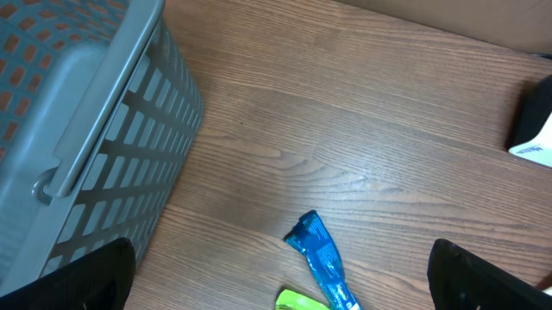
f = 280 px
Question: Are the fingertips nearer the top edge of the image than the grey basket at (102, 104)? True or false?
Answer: False.

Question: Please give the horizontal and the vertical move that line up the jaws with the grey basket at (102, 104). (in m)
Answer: 0.094 m left; 0.031 m up.

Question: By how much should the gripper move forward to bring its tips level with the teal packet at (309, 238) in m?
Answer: 0.222 m.

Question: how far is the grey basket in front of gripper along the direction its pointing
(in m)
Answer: 0.076 m.

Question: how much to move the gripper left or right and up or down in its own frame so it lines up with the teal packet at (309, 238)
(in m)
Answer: 0.043 m right; 0.196 m down.

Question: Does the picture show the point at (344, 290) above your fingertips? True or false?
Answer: False.

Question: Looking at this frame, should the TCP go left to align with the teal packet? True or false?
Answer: False.

